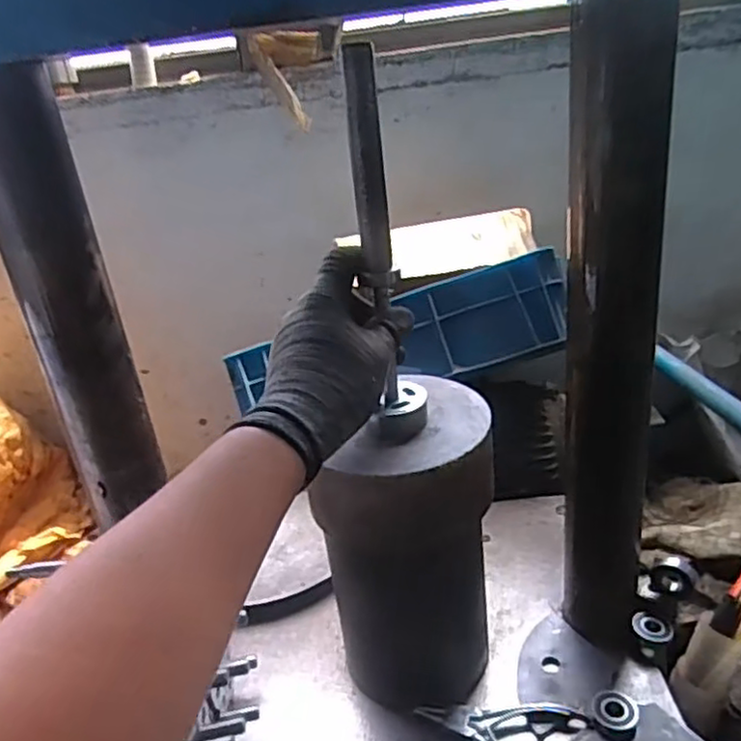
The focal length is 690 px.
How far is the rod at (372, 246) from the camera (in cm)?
46.9
